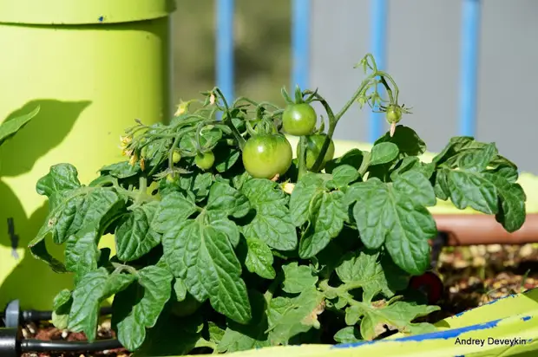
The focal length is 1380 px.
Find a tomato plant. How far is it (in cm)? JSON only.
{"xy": [262, 228], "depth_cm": 96.4}
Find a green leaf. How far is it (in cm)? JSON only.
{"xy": [207, 267], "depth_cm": 92.9}
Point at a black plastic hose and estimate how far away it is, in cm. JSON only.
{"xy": [68, 346], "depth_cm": 103.9}
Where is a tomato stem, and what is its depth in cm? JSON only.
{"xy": [229, 120], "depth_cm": 99.2}
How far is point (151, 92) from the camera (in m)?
1.22
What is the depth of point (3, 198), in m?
1.17
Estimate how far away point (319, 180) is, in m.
0.97
